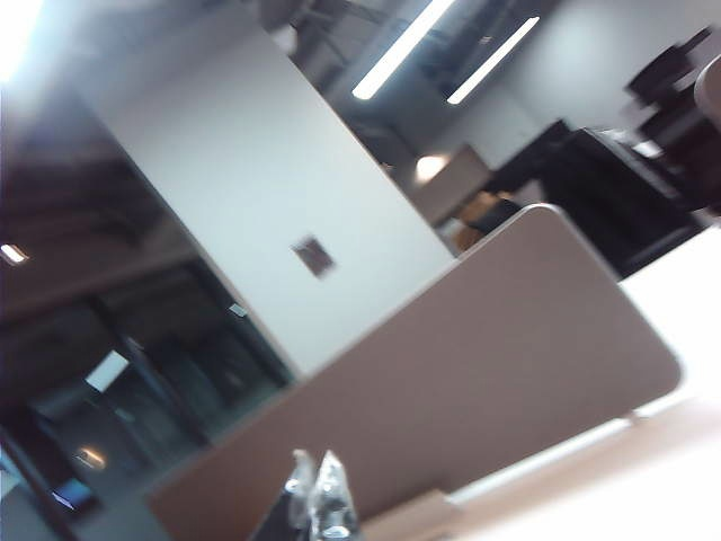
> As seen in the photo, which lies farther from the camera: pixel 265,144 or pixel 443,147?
pixel 443,147
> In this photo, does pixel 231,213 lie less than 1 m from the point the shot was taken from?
nope
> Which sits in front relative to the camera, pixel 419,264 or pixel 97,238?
pixel 419,264
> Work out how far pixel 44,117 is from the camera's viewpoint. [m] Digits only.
2.84
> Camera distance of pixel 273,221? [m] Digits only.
2.59
